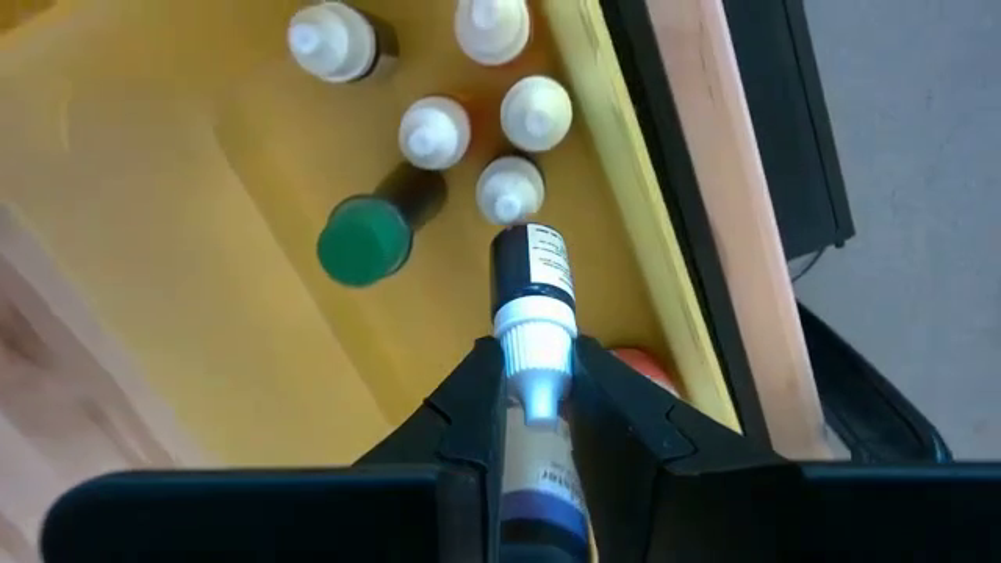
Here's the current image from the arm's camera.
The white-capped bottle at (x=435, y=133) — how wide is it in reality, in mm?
17 mm
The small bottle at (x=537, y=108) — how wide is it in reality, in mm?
16 mm
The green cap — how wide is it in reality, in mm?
18 mm
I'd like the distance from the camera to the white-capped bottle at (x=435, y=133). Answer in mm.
116 mm
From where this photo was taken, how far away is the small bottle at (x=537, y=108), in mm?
113 mm
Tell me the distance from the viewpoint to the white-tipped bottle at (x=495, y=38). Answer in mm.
111 mm
